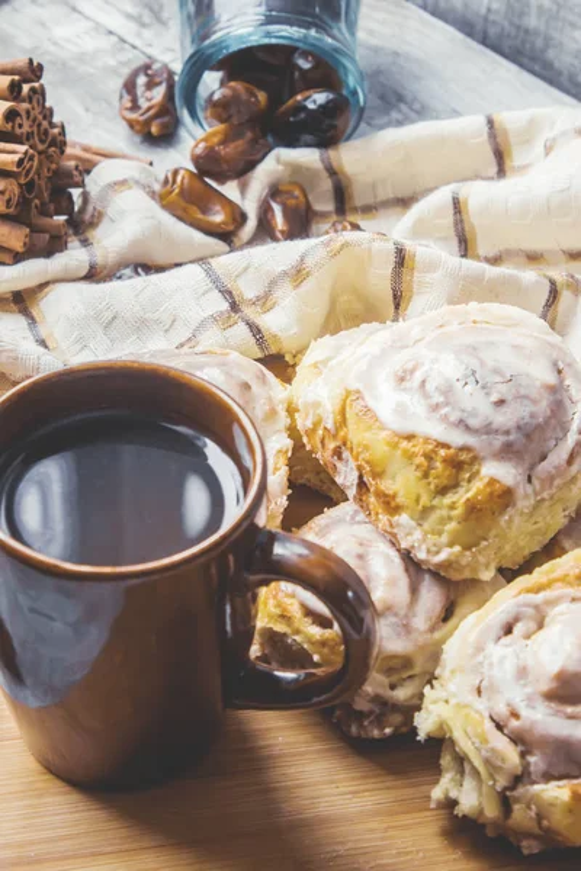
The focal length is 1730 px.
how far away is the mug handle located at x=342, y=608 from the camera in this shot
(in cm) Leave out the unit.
52.9
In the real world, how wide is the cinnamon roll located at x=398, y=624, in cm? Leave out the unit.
6.4
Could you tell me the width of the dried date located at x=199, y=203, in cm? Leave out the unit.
2.0
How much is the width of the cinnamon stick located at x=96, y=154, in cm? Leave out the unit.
1.1
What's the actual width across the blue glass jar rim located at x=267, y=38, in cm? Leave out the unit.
8.7
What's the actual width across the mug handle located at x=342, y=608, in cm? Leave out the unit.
4.2
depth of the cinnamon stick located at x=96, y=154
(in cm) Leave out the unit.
83.6
